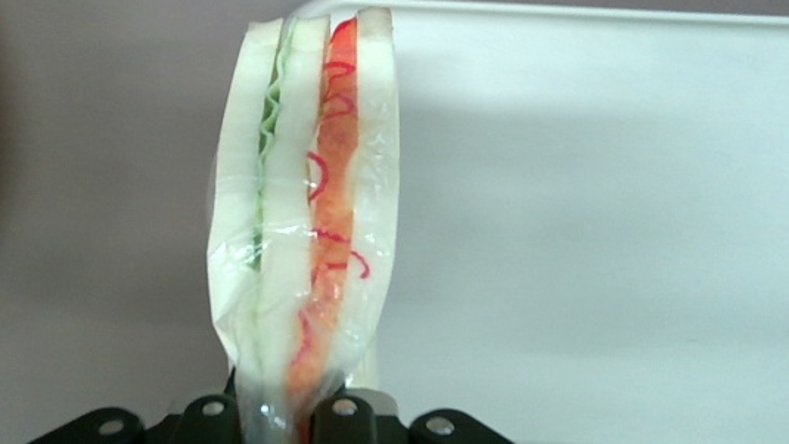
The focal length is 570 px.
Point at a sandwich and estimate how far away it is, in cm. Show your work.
Position in the image: (306, 247)
Endpoints: (209, 257), (391, 274)
Apparent size = √((391 - 209)² + (274 - 257)²) = 183 px
True size ≈ 4.1 cm
Depth = focal length · true size / apparent size = 570 · 4.1 / 183 = 12.8 cm
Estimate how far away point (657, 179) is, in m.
0.290
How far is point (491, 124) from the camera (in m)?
0.286
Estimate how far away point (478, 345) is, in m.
0.321
